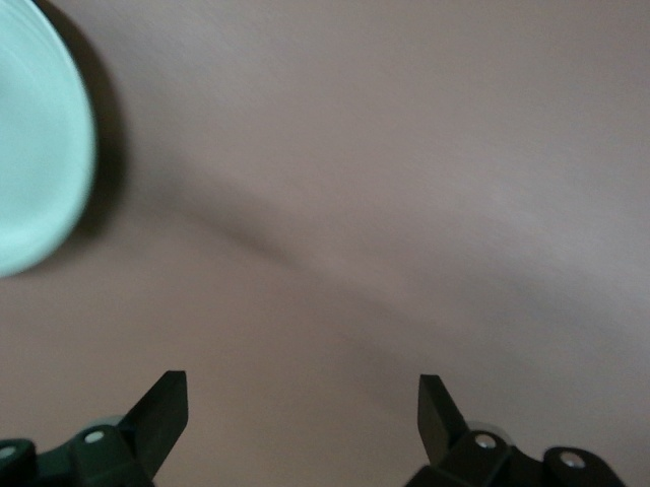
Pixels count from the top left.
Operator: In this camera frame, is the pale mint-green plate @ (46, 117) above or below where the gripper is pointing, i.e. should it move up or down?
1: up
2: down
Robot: 1
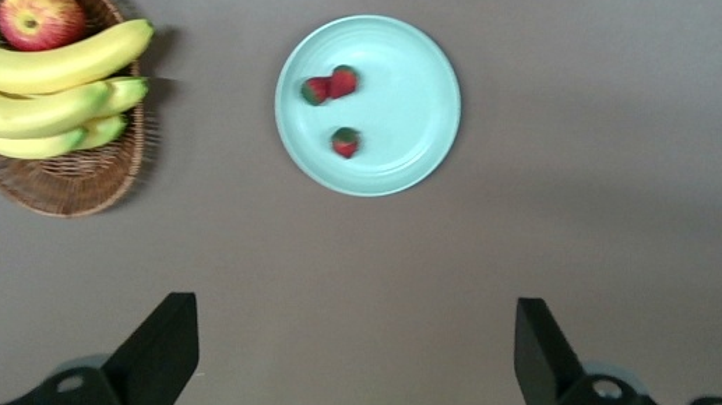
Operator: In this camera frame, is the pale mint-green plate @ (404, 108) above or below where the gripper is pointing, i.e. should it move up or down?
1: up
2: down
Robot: 1
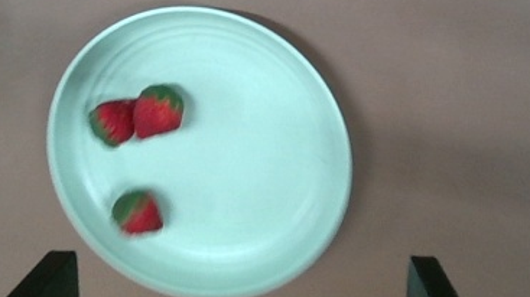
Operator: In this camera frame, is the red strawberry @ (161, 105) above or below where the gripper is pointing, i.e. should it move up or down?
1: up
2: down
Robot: 1
